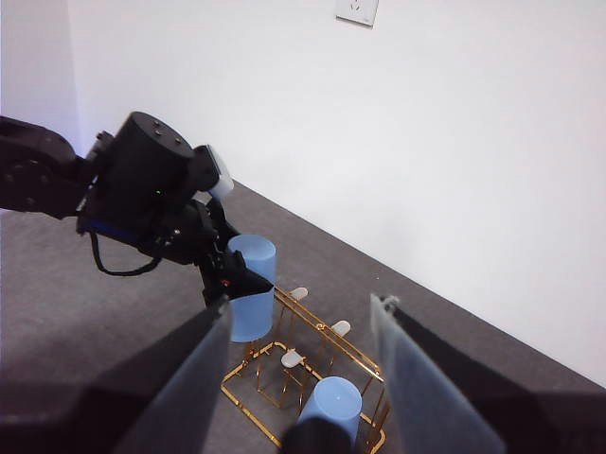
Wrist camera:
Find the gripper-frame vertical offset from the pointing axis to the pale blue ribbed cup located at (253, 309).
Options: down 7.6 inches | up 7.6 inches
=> down 7.6 inches
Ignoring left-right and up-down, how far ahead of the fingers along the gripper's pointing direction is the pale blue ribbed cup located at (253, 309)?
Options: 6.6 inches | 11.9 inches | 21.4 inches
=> 11.9 inches
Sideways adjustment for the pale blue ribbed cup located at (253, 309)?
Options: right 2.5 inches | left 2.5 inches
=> left 2.5 inches
